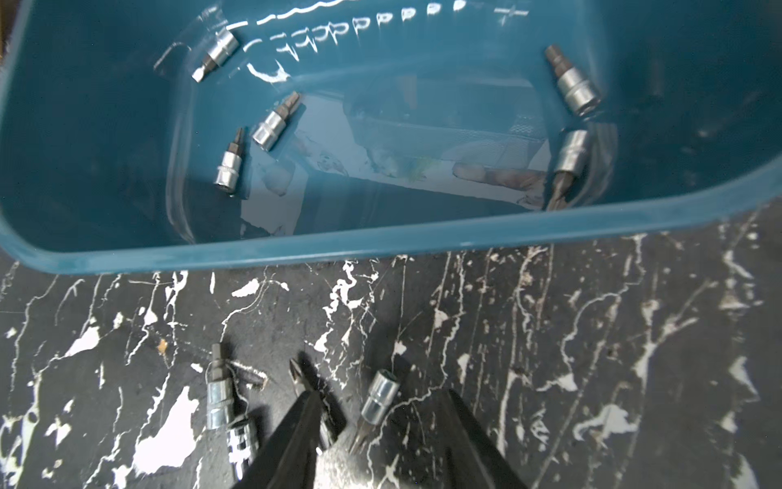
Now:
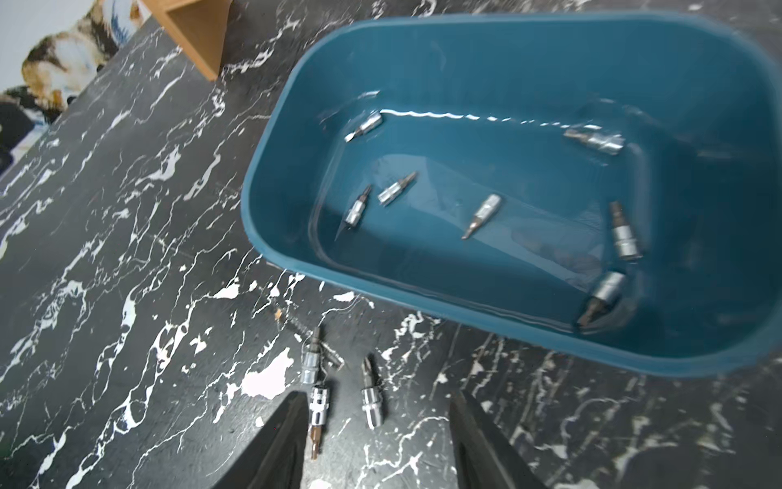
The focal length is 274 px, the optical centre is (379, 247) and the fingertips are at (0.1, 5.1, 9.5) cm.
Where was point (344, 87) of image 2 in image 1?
[157, 11]
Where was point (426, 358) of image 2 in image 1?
[373, 330]
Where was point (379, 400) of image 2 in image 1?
[324, 409]
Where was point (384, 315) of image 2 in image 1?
[305, 294]
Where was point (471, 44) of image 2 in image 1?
out of view
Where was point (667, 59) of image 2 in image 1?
out of view
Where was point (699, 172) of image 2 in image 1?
out of view
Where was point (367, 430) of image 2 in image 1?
[318, 456]
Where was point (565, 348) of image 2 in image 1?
[548, 232]
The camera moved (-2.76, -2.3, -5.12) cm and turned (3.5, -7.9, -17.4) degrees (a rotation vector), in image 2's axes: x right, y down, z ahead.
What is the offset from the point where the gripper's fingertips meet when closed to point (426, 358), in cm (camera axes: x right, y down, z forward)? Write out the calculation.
Same point in image 1: (373, 330)
Lens distortion: small
With the camera's turn undone = (373, 330) rotated by (-3.5, 7.9, 17.4) degrees = (383, 348)
Disparity in x = 383 − 426 = -43 px
Pixels from centre = 383 − 379 = 4 px
Depth = (focal length × move right − pixels from centre × move ahead) ÷ disparity = (274 × (-2.76) − 4 × (-5.12)) ÷ (-43) = (-756.24 − (-20.48)) ÷ (-43) = -735.76 ÷ (-43) = 17.1 cm
Right of the camera ≈ 3.0 cm
Down from the camera ≈ 6.5 cm
From the fingertips = (right, down, depth) − fingertips = (3.0, 6.5, 17.1) − (0.1, 5.1, 9.5) = (2.9, 1.4, 7.6) cm
Would the fingertips close on that exact spot? no
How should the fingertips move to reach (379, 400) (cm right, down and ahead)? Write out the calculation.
Same point in image 1: (324, 409)
Lens distortion: small
With the camera's turn undone = (324, 409) rotated by (-3.5, 7.9, 17.4) degrees = (312, 408)
Disparity in x = 312 − 379 = -67 px
Pixels from centre = 312 − 379 = -67 px
Depth = (focal length × move right − pixels from centre × move ahead) ÷ disparity = (274 × (-2.76) − (-67) × (-5.12)) ÷ (-67) = (-756.24 − 343.04) ÷ (-67) = -1099.28 ÷ (-67) = 16.4 cm
Right of the camera ≈ 0.0 cm
Down from the camera ≈ 8.5 cm
From the fingertips = (right, down, depth) − fingertips = (0.0, 8.5, 16.4) − (0.1, 5.1, 9.5) = (-0.1, 3.4, 6.9) cm
Would the fingertips close on that exact spot? no
